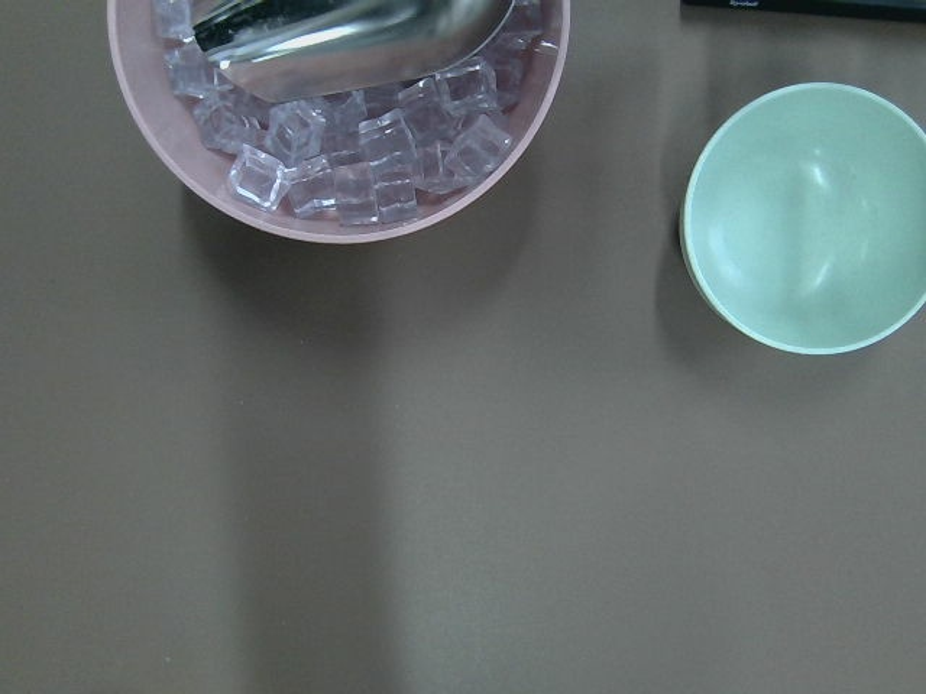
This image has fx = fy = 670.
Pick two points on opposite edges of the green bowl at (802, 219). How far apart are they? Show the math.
Physical span ~ 13.6 cm
Edge pixels: (803, 84), (803, 353)
Span in the image = 353 - 84 = 269 px
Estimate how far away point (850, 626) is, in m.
0.40
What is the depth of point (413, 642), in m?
0.40
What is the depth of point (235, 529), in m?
0.40
